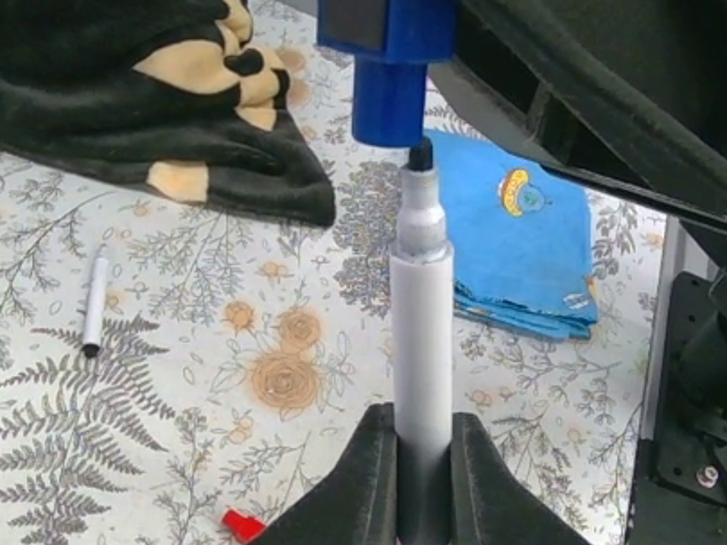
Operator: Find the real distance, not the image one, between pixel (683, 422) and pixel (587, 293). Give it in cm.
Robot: 11.6
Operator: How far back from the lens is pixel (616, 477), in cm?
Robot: 48.6
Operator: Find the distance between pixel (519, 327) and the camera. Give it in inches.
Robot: 21.3
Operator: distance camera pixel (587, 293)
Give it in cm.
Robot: 56.2
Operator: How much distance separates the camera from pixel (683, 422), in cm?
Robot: 51.2
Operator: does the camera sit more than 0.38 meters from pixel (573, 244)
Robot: yes
